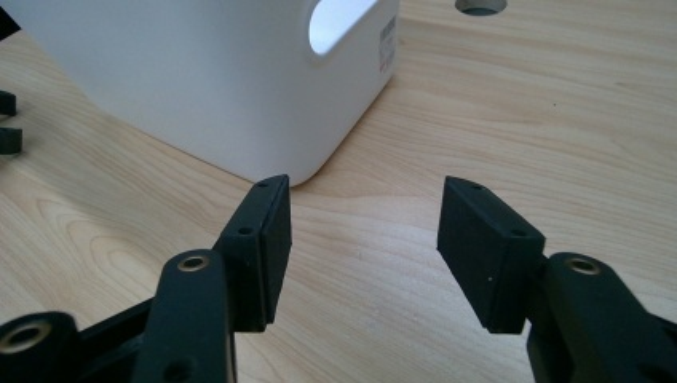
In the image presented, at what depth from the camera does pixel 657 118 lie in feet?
0.78

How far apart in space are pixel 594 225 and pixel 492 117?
10.1 centimetres

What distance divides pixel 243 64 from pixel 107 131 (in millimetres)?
230

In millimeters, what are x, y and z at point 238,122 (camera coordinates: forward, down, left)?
(180, -36, 51)

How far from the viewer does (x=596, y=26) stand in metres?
0.30

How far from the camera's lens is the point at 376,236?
0.697 feet

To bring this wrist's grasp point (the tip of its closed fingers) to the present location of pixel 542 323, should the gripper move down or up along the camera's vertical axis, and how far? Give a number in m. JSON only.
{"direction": "down", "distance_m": 0.020}

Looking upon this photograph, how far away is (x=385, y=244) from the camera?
20.8cm

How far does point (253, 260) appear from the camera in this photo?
0.241 feet

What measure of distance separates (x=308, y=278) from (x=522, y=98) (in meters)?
0.21

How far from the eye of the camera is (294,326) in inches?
7.41

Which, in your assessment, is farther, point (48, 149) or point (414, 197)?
point (48, 149)

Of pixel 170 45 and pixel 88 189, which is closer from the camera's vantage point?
pixel 170 45

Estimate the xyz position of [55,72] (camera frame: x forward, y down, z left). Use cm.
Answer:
(38.6, -13.3, 31.7)

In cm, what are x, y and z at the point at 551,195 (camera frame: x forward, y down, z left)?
(21.2, 0.3, -13.1)

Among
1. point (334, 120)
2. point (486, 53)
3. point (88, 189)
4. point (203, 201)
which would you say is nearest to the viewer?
point (334, 120)

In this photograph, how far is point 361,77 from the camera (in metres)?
0.23

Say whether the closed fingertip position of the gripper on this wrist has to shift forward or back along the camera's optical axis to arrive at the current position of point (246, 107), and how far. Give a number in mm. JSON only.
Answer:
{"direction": "forward", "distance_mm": 58}

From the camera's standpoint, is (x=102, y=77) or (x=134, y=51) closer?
(x=134, y=51)

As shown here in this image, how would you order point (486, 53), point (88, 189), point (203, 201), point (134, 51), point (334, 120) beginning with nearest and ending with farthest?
point (134, 51) < point (334, 120) < point (203, 201) < point (88, 189) < point (486, 53)

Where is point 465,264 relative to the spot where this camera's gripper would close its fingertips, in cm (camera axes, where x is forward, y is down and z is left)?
(-2.4, 1.2, -2.4)

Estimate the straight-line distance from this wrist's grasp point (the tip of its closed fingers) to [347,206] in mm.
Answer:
116

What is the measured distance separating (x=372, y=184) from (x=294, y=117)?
0.08 meters

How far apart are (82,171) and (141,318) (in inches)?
11.08

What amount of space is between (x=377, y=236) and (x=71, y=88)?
36.6cm

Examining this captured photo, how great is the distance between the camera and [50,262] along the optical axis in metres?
0.23

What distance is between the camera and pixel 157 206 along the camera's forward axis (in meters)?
0.25
